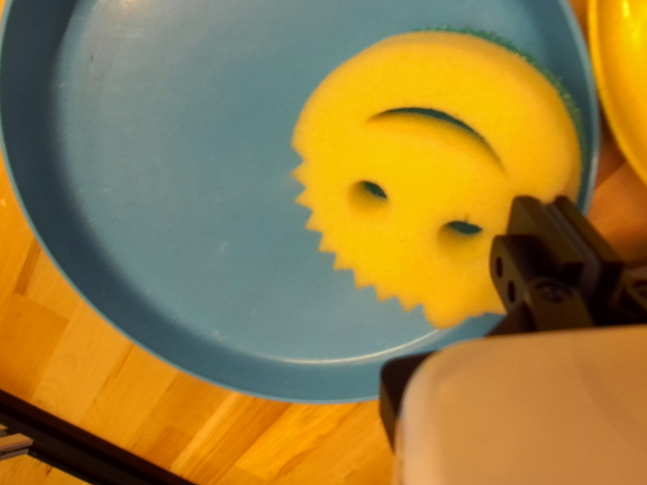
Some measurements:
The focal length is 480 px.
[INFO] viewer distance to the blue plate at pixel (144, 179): 24cm
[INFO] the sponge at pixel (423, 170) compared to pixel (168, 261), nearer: the sponge at pixel (423, 170)
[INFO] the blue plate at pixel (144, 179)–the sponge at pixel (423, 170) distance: 14cm
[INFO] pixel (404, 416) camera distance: 7cm
